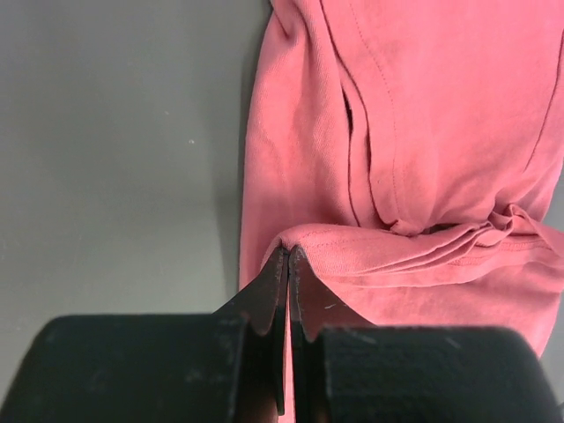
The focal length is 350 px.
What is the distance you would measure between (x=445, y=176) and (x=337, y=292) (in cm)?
9.8

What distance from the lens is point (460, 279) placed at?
0.222 m

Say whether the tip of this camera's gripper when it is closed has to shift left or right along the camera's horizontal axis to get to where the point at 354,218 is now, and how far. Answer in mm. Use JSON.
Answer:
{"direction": "right", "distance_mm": 37}

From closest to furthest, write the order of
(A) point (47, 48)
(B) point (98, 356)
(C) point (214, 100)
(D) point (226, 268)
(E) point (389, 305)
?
1. (B) point (98, 356)
2. (A) point (47, 48)
3. (C) point (214, 100)
4. (D) point (226, 268)
5. (E) point (389, 305)

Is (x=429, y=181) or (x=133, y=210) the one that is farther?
(x=429, y=181)

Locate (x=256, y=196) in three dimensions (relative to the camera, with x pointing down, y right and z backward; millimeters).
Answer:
(-8, -15, -166)

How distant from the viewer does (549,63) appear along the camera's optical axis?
210 mm

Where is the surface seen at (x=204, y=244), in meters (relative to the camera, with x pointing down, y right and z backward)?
(0.016, -0.040, -0.169)

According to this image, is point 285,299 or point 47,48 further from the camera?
point 47,48

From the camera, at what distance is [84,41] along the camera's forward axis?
0.404ft

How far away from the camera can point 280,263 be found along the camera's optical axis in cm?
12.4

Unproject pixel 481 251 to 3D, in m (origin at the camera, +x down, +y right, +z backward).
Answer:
(0.026, 0.127, -0.223)

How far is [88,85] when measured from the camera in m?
0.128

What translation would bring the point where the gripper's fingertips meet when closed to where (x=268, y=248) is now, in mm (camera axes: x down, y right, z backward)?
(-2, -10, -14)

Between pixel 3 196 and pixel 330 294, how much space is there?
0.415 ft

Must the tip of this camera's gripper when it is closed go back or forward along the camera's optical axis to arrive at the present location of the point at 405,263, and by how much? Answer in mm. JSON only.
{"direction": "forward", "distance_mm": 45}

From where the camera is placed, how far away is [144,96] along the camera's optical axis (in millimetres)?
137

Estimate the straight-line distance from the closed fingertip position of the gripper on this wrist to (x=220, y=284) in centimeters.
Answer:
5.0

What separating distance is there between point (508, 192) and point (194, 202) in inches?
7.97

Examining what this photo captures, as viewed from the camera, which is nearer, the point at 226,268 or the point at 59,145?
the point at 59,145

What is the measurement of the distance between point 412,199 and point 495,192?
6.5cm

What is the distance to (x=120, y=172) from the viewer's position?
142mm

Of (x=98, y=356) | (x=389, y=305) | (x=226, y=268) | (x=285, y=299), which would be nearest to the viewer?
(x=98, y=356)

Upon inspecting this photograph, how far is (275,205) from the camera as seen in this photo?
0.171m

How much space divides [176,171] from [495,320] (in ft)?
0.765

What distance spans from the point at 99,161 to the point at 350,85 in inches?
4.48

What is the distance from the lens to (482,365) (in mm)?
31
